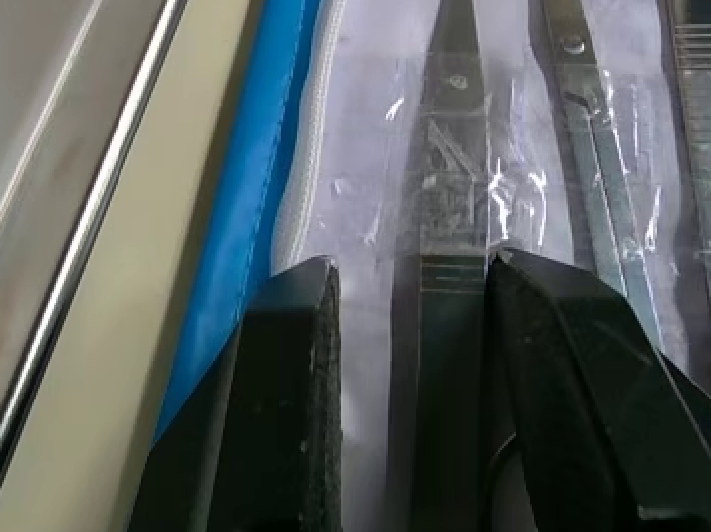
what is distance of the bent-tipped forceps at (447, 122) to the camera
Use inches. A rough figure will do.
5 in.
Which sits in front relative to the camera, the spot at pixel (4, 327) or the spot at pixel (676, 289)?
The spot at pixel (4, 327).
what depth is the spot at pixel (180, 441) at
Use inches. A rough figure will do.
3 in.
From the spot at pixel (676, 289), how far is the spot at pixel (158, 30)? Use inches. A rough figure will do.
3 in.
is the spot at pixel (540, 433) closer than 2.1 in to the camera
No.
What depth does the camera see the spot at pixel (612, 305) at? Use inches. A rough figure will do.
3 in.
